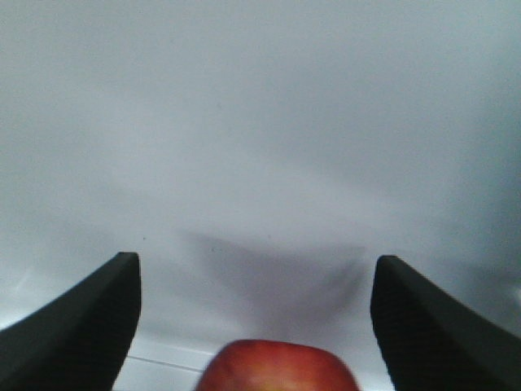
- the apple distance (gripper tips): 48 millimeters
